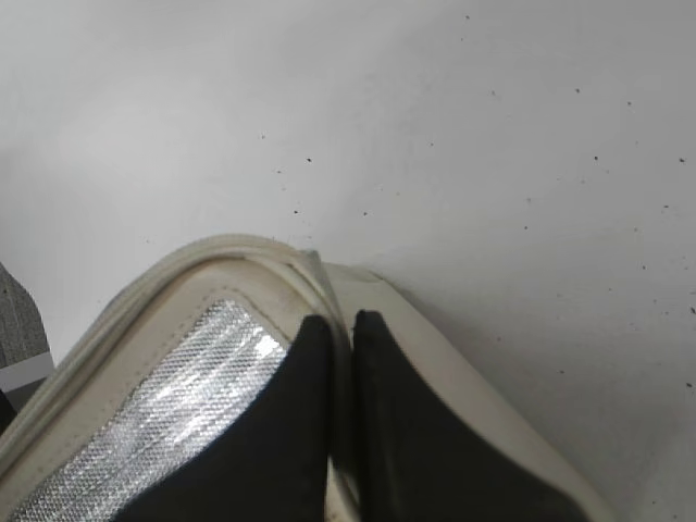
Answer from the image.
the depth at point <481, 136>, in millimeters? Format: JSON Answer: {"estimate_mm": 232}
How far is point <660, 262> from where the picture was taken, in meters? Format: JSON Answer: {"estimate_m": 0.205}
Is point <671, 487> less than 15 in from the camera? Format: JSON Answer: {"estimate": true}
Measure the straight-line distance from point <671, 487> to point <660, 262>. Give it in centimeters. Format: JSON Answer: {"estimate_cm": 8.4}
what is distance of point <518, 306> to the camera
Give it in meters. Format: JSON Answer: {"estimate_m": 0.224}
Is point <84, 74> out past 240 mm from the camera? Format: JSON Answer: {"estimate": true}
